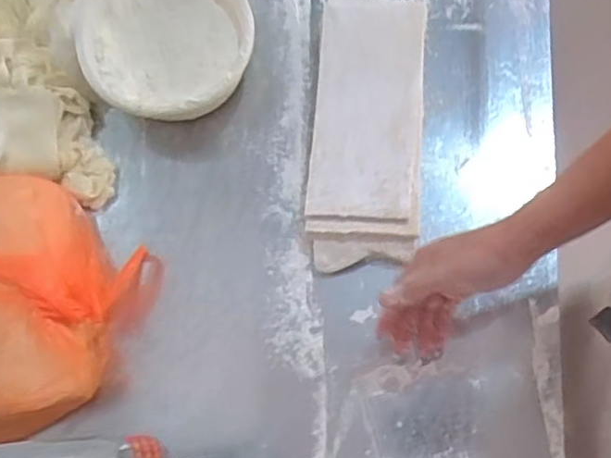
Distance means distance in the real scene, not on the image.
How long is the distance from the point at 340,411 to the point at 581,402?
0.324 m

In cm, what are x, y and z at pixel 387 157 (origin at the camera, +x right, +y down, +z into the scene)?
(9.5, -7.5, 70.3)

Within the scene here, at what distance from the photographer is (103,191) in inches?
31.13

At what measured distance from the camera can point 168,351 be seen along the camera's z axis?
722mm

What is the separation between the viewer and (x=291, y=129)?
2.601ft

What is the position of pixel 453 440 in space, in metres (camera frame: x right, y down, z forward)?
(0.159, 0.229, 0.625)

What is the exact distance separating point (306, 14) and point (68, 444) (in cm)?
62.5

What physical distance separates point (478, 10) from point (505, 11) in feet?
0.111

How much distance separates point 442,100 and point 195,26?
0.993 ft

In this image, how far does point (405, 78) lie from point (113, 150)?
0.365 metres

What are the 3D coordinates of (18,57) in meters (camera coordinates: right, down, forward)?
(-0.314, -0.183, 0.801)

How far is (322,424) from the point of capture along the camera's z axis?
655 mm

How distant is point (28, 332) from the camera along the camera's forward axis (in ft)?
2.176

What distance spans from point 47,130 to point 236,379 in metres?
0.361

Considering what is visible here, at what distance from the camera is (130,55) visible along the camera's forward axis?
802 millimetres

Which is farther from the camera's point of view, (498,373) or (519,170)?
(519,170)

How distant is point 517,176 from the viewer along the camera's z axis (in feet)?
2.407

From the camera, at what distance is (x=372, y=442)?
2.097 feet

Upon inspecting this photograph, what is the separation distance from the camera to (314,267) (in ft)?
2.353

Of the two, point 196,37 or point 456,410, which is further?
point 196,37

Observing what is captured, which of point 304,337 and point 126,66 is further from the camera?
point 126,66
